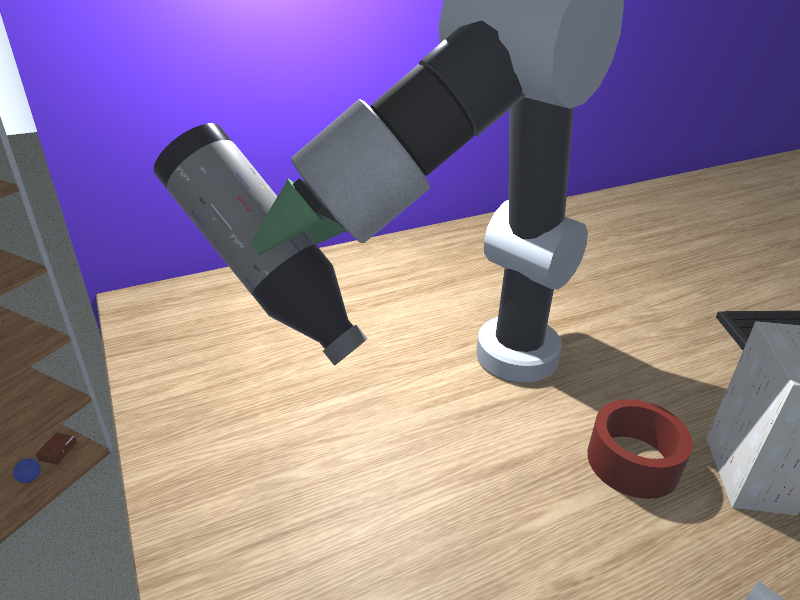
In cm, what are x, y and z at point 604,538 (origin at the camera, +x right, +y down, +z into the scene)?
(19.9, 23.2, 60.4)

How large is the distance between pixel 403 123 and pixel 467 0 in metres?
0.090

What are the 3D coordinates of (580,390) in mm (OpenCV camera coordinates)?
(228, 114, 781)

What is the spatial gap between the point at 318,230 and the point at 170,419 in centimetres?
38.3

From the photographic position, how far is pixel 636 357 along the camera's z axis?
2.752 feet

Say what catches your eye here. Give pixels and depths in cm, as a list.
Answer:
- box [762,423]: 59.1 cm

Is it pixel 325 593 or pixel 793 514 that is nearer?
pixel 325 593

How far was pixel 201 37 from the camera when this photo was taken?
82.1 cm

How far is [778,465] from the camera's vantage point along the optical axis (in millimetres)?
597

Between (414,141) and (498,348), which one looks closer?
(414,141)

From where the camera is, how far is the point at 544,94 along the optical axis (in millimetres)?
396

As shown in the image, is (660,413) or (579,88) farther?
(660,413)

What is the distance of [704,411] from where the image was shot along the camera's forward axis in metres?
0.755

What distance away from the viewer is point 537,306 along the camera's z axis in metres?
0.750

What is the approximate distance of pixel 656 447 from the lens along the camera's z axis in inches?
27.59

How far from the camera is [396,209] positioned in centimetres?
41.8

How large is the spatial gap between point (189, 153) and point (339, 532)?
1.262ft

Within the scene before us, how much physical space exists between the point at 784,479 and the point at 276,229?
0.547 metres
